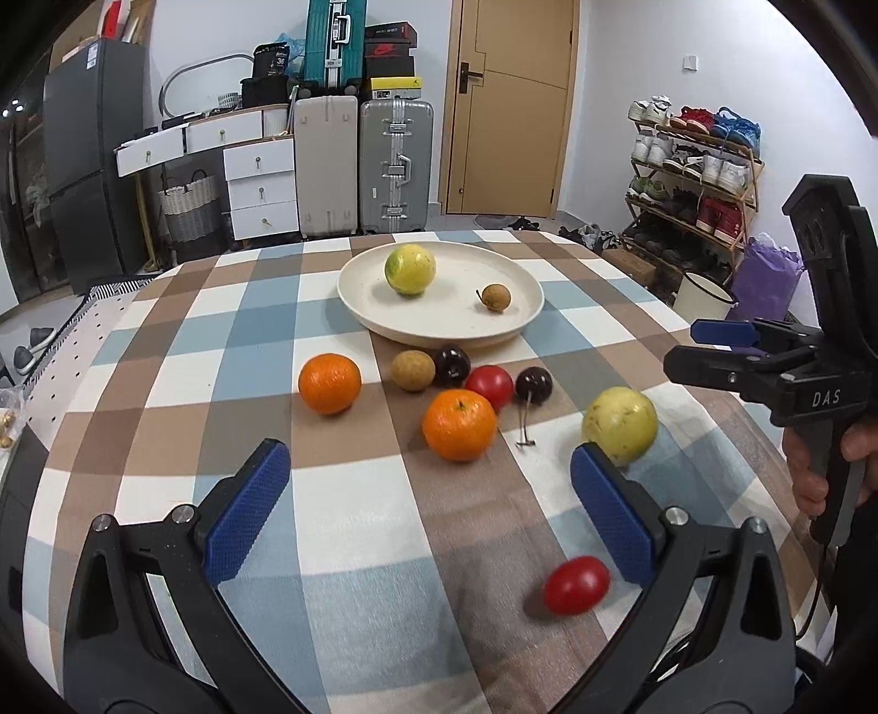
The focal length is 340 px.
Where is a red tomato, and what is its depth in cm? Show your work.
Position in the image: (490, 386)
Endpoints: (473, 370), (511, 399)
Size in pixels = √((511 − 473)² + (399 − 370)²) = 48 px
Real size ≈ 3.6 cm
Distance from the camera = focal length × real size / size in pixels = 340 × 3.6 / 48 = 25.5 cm
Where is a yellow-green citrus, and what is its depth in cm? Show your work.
Position in the image: (410, 269)
Endpoints: (394, 290), (425, 248)
Size in pixels = √((425 − 394)² + (290 − 248)²) = 52 px
Real size ≈ 5.7 cm
Distance from the camera = focal length × real size / size in pixels = 340 × 5.7 / 52 = 37.3 cm
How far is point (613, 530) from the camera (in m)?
0.073
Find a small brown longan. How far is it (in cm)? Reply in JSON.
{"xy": [495, 297], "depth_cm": 35.1}
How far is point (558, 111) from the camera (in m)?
2.033
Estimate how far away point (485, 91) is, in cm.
184.7
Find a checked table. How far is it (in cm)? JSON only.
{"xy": [165, 429], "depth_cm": 20.8}
